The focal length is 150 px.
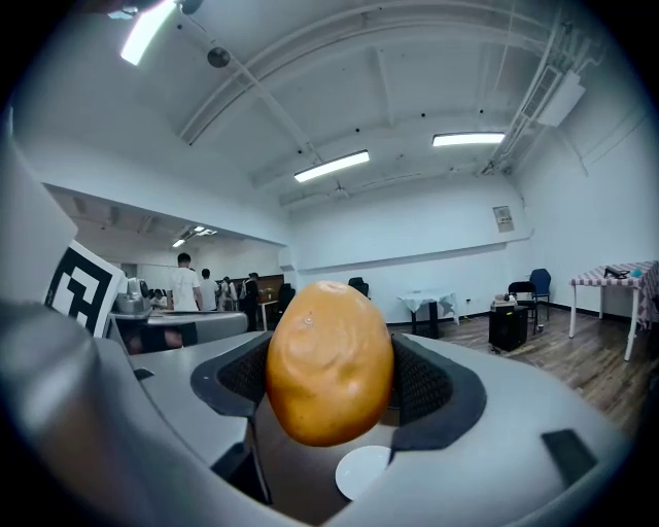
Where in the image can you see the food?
[330,362]

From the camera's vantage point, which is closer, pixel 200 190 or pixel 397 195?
pixel 200 190

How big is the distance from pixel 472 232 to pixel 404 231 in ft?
5.172

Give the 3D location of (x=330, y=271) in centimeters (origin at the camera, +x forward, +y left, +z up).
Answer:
(407.2, -0.6, -34.5)

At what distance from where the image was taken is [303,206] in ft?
14.466

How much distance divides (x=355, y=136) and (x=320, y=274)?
10.678 feet

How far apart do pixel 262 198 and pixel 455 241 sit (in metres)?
4.594

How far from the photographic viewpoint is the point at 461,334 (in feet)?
7.004

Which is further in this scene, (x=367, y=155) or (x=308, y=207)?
(x=308, y=207)

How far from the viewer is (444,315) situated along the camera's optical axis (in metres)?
2.752

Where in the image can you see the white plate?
(362, 470)

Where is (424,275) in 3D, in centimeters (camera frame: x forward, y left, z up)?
(317.0, -211.1, -38.6)

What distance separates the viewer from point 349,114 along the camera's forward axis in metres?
1.992

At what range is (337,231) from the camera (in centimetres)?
402.4

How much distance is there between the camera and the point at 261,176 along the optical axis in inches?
128.05

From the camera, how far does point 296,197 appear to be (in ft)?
13.226

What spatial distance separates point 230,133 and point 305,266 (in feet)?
11.405

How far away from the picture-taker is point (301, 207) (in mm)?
4483

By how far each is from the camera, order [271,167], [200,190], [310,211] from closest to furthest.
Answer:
[200,190] < [271,167] < [310,211]
